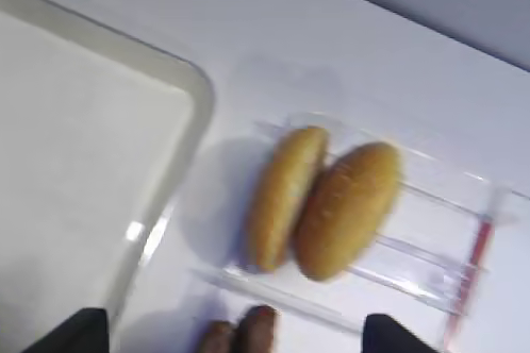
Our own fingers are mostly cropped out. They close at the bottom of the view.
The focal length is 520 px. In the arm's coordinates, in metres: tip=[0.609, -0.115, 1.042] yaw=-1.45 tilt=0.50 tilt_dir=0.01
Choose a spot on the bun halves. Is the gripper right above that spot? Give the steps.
Bun halves: at (324, 211)
Going straight down, the gripper lands at: (215, 309)
Gap right in the picture ≈ 0.061 m
Gap up in the picture ≈ 0.059 m
Picture right, in the arm's axes = (cos(yaw), sin(yaw)) = (cos(-1.45), sin(-1.45)) = (0.121, -0.993)
Picture up, in the arm's axes = (-sin(yaw), cos(yaw)) = (0.993, 0.121)
Move = gap right × picture right + gap up × picture up = 0.061 × (0.121, -0.993) + 0.059 × (0.993, 0.121) = (0.066, -0.053) m
Target = tip + move = (0.609, -0.115) + (0.066, -0.053) = (0.675, -0.168) m
Distance to move = √(0.066² + (-0.053)²) = 0.085 m
Lined up (within 0.02 m)? 0.085 ≥ 0.02, so no
